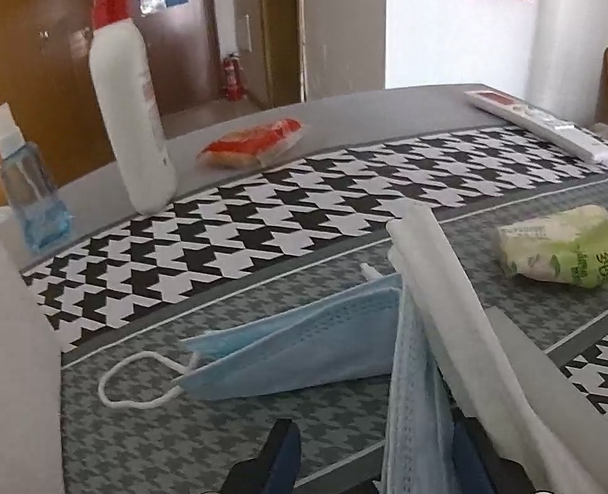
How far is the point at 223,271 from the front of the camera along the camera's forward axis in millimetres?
210

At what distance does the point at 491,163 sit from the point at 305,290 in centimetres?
19.9

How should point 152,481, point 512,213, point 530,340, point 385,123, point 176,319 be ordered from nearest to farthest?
point 152,481 < point 530,340 < point 176,319 < point 512,213 < point 385,123

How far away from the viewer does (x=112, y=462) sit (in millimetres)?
127

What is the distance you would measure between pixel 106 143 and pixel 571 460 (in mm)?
3043

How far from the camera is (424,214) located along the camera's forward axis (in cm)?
12.4

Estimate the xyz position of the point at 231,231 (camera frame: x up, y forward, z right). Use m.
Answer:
(0.011, 0.240, -0.045)

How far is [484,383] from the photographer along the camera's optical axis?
9.3 cm

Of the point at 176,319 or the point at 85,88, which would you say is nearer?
the point at 176,319

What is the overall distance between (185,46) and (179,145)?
133.55 inches

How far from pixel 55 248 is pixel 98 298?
106 millimetres

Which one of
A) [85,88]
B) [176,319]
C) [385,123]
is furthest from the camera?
[85,88]

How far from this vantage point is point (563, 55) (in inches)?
53.61

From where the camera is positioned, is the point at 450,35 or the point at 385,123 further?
the point at 450,35

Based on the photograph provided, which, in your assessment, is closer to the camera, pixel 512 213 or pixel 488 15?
pixel 512 213

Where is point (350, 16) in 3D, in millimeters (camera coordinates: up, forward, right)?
(905, 1306, 129)

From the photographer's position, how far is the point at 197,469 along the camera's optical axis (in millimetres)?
122

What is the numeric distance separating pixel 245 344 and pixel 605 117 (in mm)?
2377

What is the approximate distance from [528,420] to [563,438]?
40 mm

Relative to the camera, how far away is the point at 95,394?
155 millimetres

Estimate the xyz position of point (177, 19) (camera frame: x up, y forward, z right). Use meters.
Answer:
(2.080, 2.938, -1.211)

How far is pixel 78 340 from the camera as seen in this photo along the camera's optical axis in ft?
0.61

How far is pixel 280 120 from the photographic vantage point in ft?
1.03
